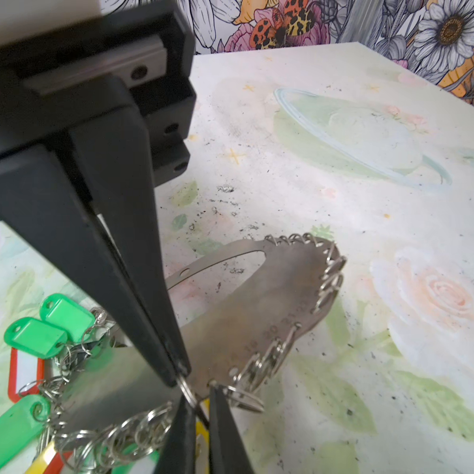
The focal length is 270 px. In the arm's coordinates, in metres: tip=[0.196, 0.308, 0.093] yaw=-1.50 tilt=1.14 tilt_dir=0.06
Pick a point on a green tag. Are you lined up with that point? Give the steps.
Green tag: at (4, 438)
Spot straight below the gripper: (195, 434)
Offset right in the picture: about -0.109 m
Offset up in the picture: about -0.001 m
Picture right, in the arm's axes = (cos(yaw), sin(yaw)) = (cos(-1.50), sin(-1.50)) = (0.071, -0.997)
Picture up, in the arm's axes = (-sin(yaw), cos(yaw)) = (0.997, 0.071)
Move = offset right * picture right + offset up * picture up = -0.109 * (0.071, -0.997) + (-0.001) * (0.997, 0.071) = (-0.009, 0.109) m
New position = tip + move = (0.196, 0.308) + (-0.009, 0.109) = (0.187, 0.417) m
Length of the move = sqrt((-0.009)^2 + 0.109^2) = 0.109 m
Lined up (within 0.02 m)? 0.109 >= 0.02, so no
